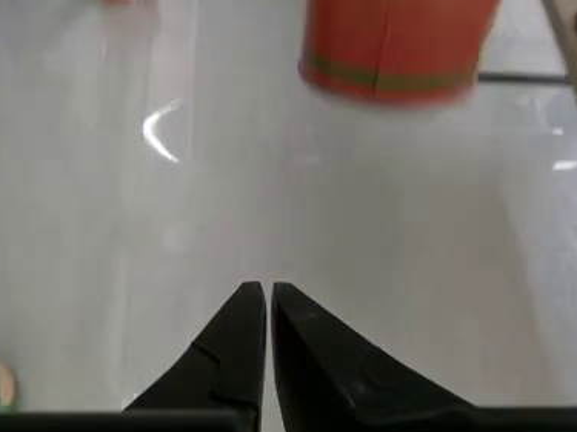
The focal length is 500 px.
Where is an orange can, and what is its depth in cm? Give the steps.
Position in the image: (402, 3)
Edge pixels: (306, 26), (490, 26)
Size in the image = 490 - 306 = 184 px
Physical size ~ 6.6 cm
Distance from the camera = focal length * physical size / size in the image = 500 * 6.6 / 184 = 17.9 cm
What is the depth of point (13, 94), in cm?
45.9
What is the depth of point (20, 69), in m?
0.47
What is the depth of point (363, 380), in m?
0.07
